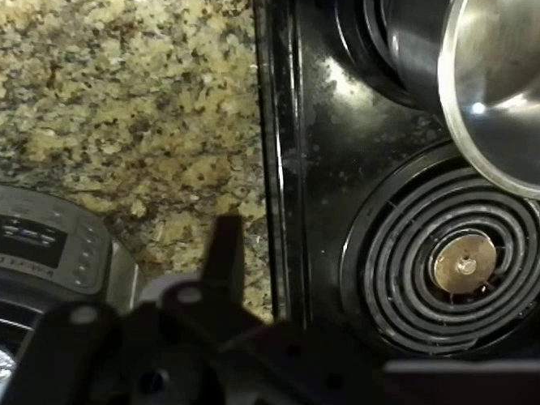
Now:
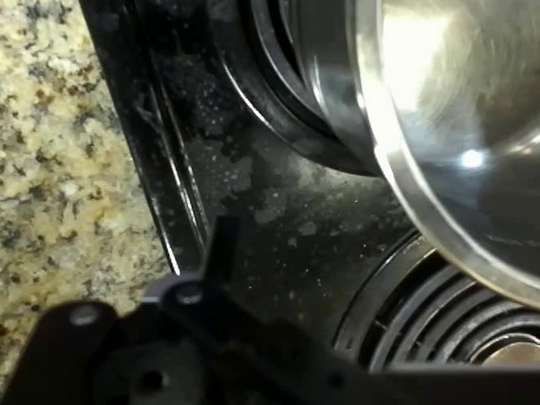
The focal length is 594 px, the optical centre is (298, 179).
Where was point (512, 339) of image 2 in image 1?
[470, 232]
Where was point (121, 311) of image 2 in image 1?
[218, 169]
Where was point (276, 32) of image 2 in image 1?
[375, 5]
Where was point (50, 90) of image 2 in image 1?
[211, 10]
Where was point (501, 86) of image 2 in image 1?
[503, 66]
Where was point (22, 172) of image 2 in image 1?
[180, 61]
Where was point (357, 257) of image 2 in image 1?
[387, 158]
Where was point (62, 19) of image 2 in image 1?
out of view
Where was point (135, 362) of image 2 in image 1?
on the gripper
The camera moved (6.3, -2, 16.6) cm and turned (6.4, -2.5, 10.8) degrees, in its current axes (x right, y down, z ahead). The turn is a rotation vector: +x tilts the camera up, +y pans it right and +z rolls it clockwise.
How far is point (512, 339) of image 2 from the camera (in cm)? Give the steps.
Match in image 1: (470, 232)
Lens distortion: small
With the camera's turn undone = (470, 232) rotated by (-6.4, 2.5, -10.8) degrees = (514, 264)
Disparity in y = 264 - 339 = -75 px
Pixels from centre = 264 - 179 = 85 px
Depth = (focal length * move down - pixels from centre * move ahead) / disparity = (594 * (-2) - 85 * 16.6) / (-75) = (-1188 - 1411) / (-75) = -2599 / (-75) = 34.7 cm
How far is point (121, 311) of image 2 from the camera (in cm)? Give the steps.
Match in image 1: (218, 169)
Lens distortion: small
With the camera's turn undone = (218, 169) rotated by (-6.4, 2.5, -10.8) degrees = (250, 248)
Disparity in x = 250 - 121 = 129 px
Pixels from centre = 250 - 298 = -48 px
Depth = (focal length * move right - pixels from centre * move ahead) / disparity = (594 * 6.3 - (-48) * 16.6) / 129 = (3742.2 - (-796.8)) / 129 = 4539 / 129 = 35.2 cm
